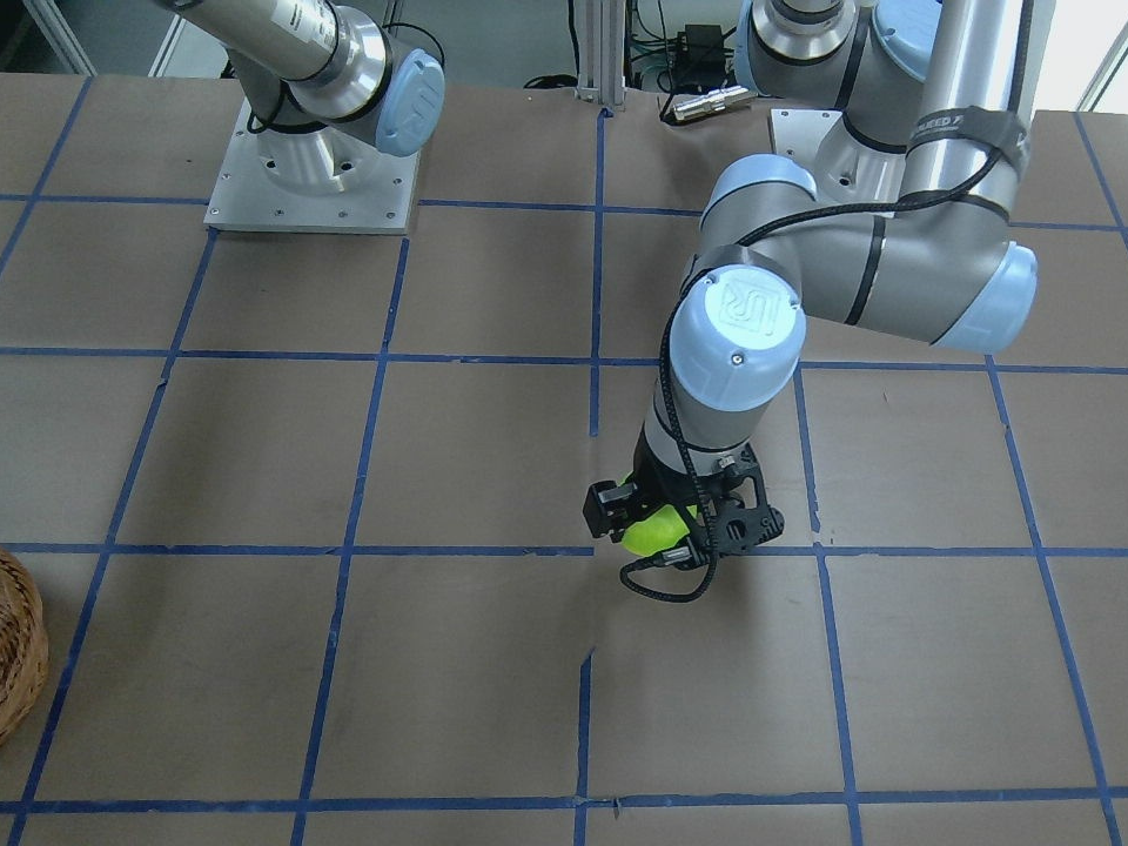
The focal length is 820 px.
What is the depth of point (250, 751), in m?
0.74
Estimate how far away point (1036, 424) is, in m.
0.95
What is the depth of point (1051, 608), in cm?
84.0
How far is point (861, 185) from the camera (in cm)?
107.4
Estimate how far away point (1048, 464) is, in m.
0.93
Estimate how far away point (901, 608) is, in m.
0.84
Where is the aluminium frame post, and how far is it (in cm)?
(599, 24), 109.2 cm
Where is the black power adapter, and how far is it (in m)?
(705, 61), 2.217 m
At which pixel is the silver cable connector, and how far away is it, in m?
(724, 100), 1.184 m
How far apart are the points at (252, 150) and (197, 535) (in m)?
0.54
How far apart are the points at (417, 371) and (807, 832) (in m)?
0.63
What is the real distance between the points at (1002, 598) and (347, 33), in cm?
86.6
